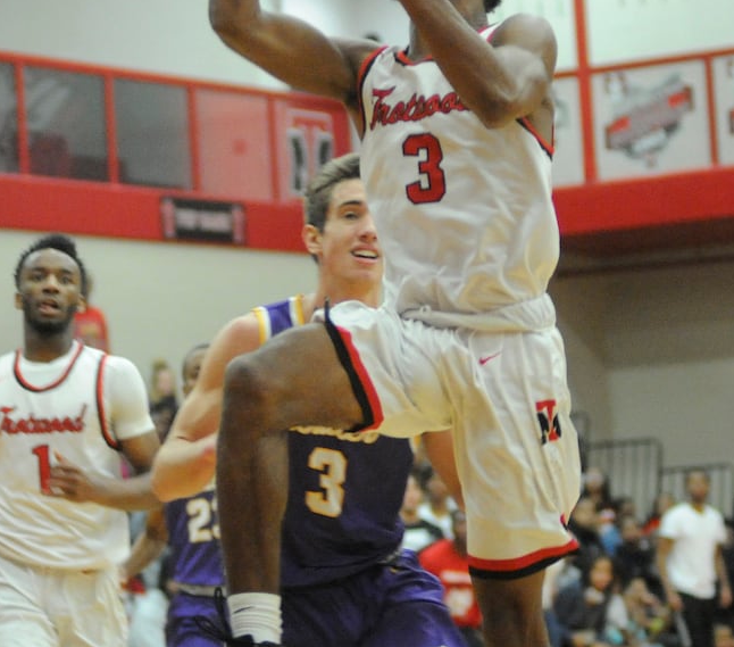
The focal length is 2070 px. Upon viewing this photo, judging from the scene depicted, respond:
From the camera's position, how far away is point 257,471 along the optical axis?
4.39m

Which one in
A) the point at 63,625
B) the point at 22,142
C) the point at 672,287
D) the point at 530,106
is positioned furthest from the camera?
the point at 672,287

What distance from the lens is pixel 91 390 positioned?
283 inches

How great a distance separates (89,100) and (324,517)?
46.9ft

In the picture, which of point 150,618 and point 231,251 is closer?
point 150,618

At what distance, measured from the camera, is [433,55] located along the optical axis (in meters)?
4.48

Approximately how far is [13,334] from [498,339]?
14291 mm

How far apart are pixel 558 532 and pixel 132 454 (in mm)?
2700

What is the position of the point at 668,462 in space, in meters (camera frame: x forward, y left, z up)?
(23.83, -3.47, -1.60)

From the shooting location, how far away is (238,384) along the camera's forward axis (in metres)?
4.40

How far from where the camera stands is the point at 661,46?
22.6 m

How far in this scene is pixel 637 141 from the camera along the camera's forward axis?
20.9 metres

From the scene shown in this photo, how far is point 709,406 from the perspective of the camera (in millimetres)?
23609

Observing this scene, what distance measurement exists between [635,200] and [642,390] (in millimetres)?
3784

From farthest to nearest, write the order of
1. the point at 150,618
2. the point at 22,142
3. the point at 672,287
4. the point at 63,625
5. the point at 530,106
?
the point at 672,287
the point at 22,142
the point at 150,618
the point at 63,625
the point at 530,106

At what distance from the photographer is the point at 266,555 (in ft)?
14.4

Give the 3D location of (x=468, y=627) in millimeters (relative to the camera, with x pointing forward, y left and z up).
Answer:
(14594, -716, -2133)

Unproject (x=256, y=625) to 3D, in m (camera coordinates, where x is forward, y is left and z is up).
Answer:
(4.34, 0.23, -0.63)

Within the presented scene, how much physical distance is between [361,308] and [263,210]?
15931 millimetres

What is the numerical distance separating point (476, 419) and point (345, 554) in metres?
0.67

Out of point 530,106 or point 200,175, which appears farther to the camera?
point 200,175

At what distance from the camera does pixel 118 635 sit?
7.18 metres
